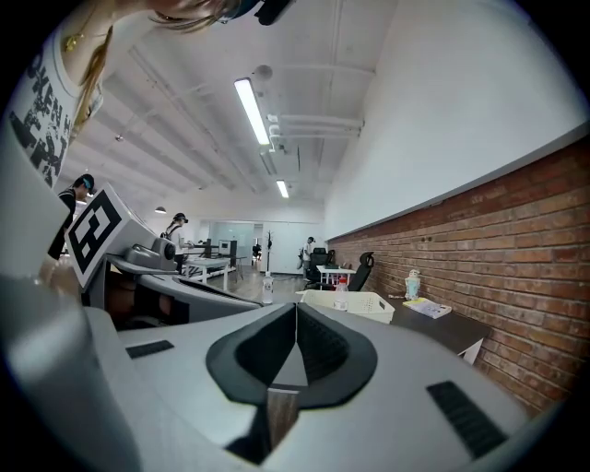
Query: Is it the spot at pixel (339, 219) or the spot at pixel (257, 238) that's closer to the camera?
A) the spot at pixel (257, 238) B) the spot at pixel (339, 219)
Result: B
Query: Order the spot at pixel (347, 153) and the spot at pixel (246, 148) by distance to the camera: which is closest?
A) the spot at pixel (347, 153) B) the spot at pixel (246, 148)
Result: A
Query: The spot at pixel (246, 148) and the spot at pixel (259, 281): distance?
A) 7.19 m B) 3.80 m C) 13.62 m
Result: B
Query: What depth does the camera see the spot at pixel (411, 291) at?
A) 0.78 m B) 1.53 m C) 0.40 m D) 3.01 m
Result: A
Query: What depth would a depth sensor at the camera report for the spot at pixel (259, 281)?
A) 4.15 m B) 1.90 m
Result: A
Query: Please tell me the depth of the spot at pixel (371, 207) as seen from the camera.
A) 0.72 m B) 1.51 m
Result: B
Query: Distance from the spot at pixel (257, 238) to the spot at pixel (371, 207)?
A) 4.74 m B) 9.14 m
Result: A
